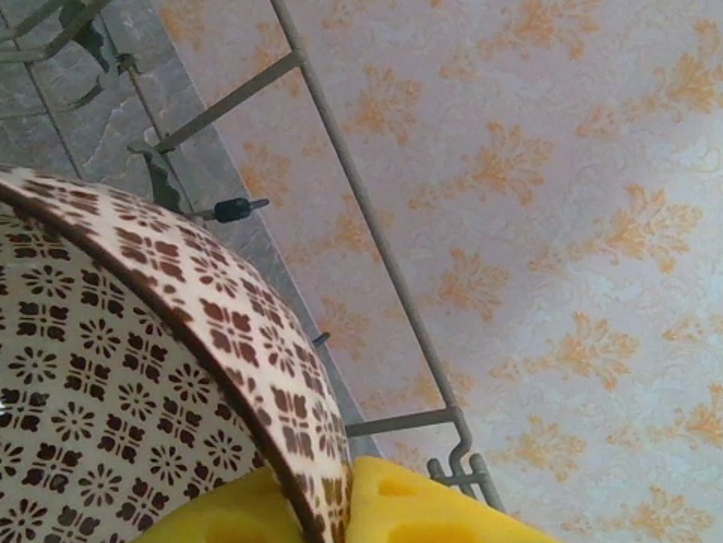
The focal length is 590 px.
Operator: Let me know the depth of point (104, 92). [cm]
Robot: 33.6 cm.
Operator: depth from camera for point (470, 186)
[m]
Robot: 0.407 m.
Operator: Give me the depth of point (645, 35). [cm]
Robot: 33.0 cm.
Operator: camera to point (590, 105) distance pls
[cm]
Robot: 35.6 cm.
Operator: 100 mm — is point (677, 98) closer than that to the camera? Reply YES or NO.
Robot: NO.
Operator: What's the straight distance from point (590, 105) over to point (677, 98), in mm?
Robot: 46 mm.
